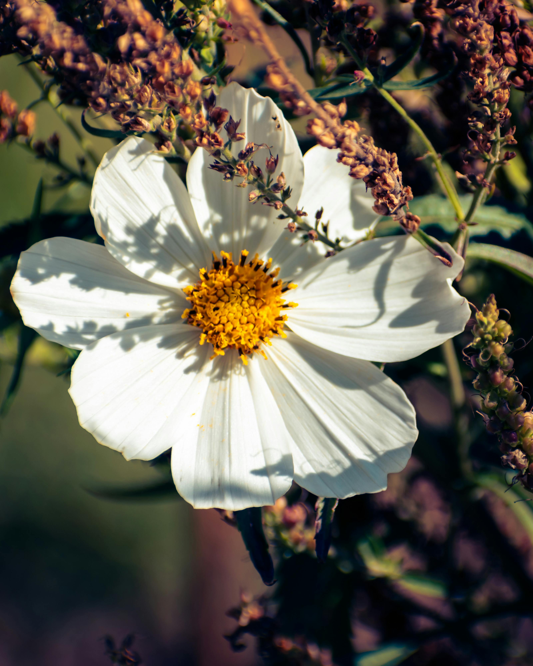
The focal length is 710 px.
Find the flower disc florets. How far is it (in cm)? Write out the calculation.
Pixel: (238, 304)
Opposite edges: (182, 318), (295, 286)
Apparent span = √((295 - 182)² + (318 - 286)²) = 117 px
Physical span ≈ 2.0 cm
Depth = focal length × physical span / apparent span = 710 × 2.0 / 117 = 12.1 cm
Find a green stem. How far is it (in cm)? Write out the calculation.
Pixel: (415, 128)
Opposite edges: (343, 35), (463, 216)
Apparent span = √((463 - 343)² + (216 - 35)²) = 217 px
Physical span ≈ 3.2 cm
Depth = focal length × physical span / apparent span = 710 × 3.2 / 217 = 10.5 cm
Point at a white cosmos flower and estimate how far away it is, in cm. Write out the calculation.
Pixel: (222, 393)
Opposite edges: (39, 243), (412, 406)
Apparent span = √((412 - 39)² + (406 - 243)²) = 407 px
Physical span ≈ 6.7 cm
Depth = focal length × physical span / apparent span = 710 × 6.7 / 407 = 11.7 cm
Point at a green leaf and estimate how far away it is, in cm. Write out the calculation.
Pixel: (138, 492)
Opposite edges: (89, 493), (176, 491)
Apparent span = √((176 - 89)² + (493 - 491)²) = 87 px
Physical span ≈ 1.8 cm
Depth = focal length × physical span / apparent span = 710 × 1.8 / 87 = 14.7 cm
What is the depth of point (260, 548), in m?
0.115
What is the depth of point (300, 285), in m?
0.123
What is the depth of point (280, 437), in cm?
12.0
